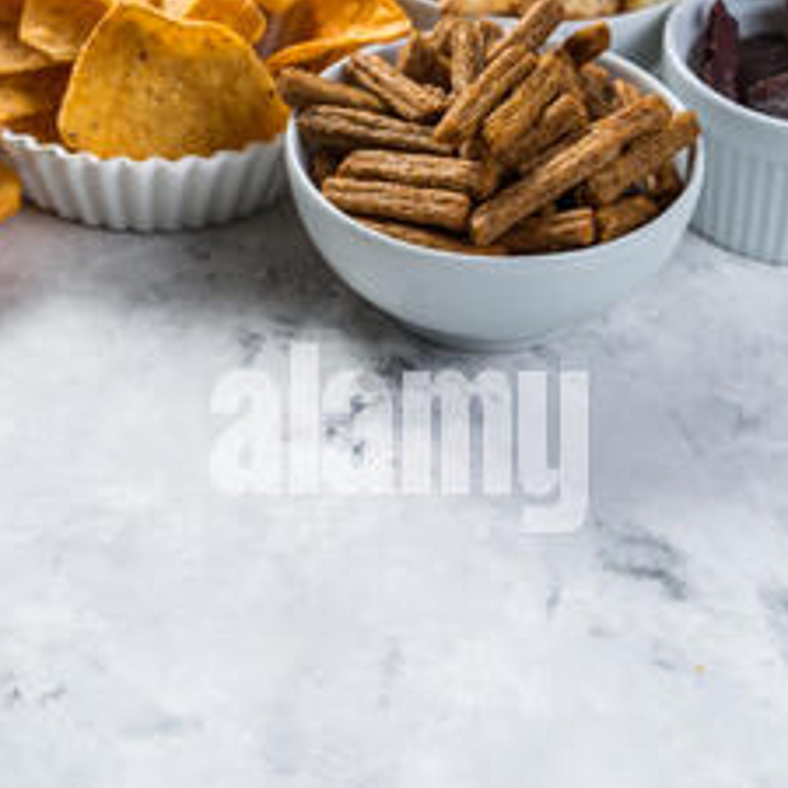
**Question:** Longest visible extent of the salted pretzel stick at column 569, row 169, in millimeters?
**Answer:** 64 mm.

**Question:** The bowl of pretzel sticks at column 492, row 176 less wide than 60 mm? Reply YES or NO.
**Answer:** NO.

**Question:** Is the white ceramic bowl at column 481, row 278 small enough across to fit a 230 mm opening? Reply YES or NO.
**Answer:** YES.

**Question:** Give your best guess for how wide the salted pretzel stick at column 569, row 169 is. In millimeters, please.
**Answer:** 10 mm.

